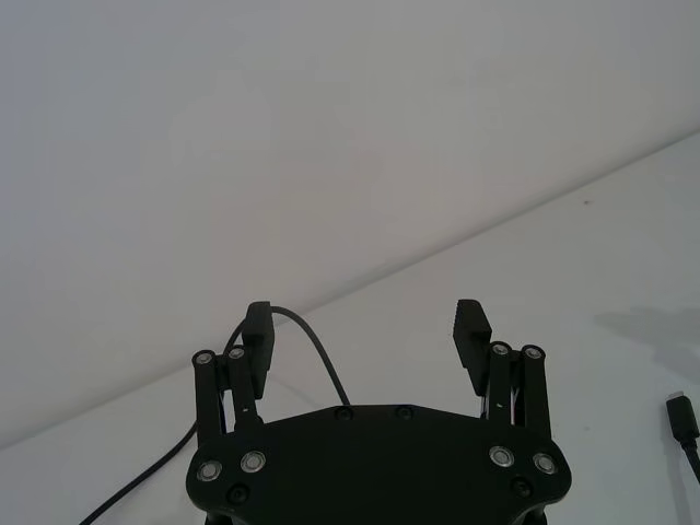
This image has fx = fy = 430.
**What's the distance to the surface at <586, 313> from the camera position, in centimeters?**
34.9 cm

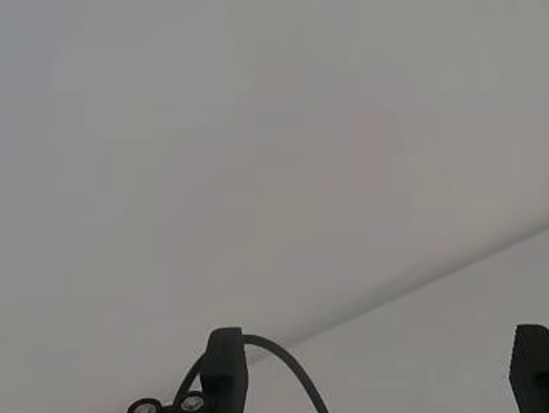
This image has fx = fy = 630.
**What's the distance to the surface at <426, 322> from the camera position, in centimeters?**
40.0 cm

